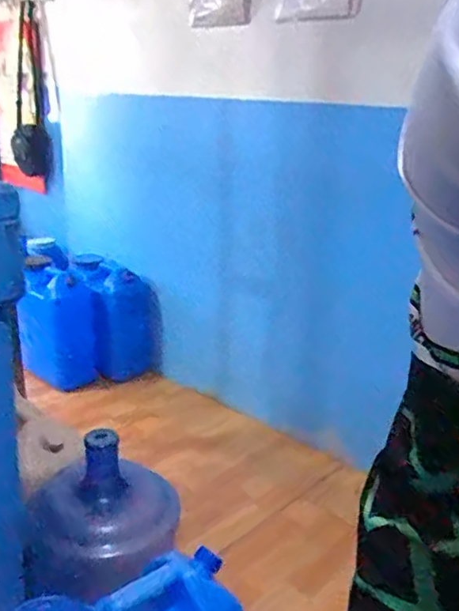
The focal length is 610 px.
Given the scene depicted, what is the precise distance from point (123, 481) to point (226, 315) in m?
0.969

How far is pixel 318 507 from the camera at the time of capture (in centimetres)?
154.3

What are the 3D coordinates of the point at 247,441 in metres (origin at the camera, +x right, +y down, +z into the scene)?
(0.052, 0.415, 1.824)

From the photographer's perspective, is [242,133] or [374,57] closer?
[374,57]

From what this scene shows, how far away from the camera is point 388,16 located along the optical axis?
1458mm

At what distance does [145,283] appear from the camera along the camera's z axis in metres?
1.851

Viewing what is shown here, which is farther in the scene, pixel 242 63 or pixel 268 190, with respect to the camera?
pixel 268 190

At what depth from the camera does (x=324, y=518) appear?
4.923ft

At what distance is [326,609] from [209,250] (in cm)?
98.7

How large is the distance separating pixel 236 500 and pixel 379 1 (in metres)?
1.238

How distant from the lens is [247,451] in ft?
5.782

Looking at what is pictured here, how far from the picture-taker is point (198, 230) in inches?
67.65

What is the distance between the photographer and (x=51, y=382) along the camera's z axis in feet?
6.523

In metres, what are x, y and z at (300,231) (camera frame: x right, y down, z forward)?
(0.214, -0.225, 1.892)

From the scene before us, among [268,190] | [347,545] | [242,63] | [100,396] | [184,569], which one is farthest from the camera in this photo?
[100,396]

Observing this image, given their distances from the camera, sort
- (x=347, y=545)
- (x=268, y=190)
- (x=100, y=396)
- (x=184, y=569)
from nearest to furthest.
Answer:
1. (x=184, y=569)
2. (x=347, y=545)
3. (x=268, y=190)
4. (x=100, y=396)

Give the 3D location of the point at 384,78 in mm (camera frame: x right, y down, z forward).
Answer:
(371, -547, 1525)

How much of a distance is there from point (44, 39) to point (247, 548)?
73.48 inches

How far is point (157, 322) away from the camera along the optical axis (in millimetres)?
1919

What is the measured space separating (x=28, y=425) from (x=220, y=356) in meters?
0.918

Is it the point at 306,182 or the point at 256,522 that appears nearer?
the point at 256,522

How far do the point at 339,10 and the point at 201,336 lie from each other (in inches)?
38.21

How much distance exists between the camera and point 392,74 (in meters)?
1.536
